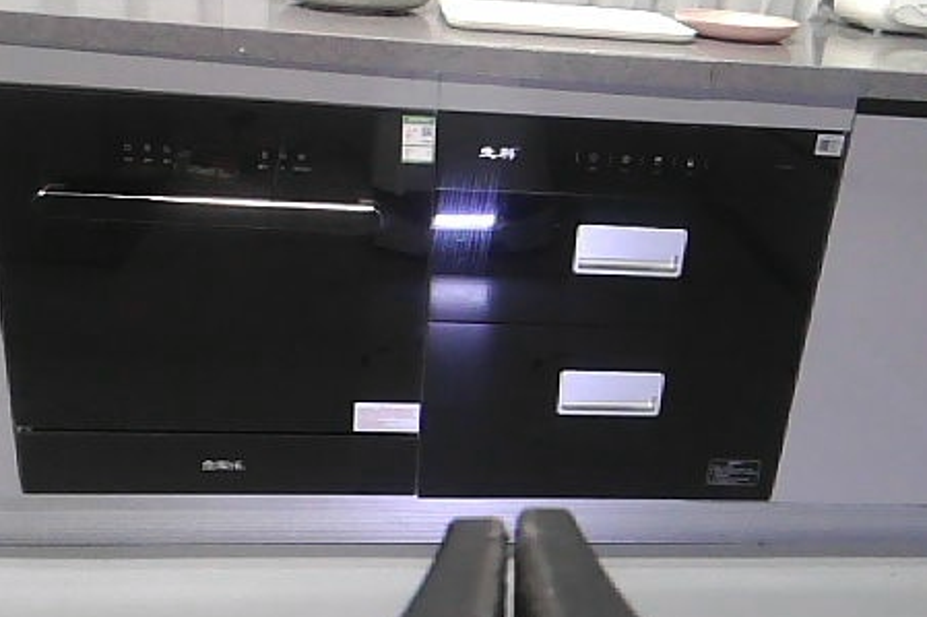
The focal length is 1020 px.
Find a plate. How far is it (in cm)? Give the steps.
Position in the image: (725, 25)
Edge pixels: (677, 19), (792, 32)
Apparent size = sqrt((792 - 677)^2 + (32 - 19)^2) = 116 px
Physical size ≈ 17.9 cm
Depth = focal length * physical size / apparent size = 1020 * 17.9 / 116 = 157.4 cm
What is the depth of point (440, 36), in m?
1.394
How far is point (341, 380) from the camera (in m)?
1.533
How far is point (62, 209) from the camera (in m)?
1.374
